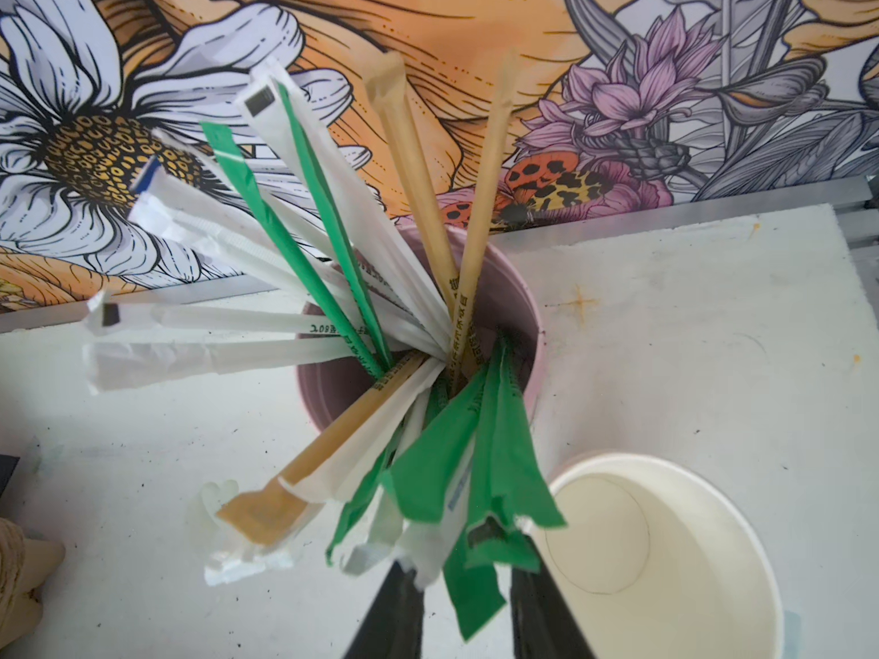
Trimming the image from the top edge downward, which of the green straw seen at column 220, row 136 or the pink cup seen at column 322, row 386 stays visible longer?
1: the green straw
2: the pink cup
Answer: 2
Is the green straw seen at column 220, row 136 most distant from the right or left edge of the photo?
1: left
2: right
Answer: 2
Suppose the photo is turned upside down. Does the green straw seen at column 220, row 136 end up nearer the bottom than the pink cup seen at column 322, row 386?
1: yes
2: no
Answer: 1
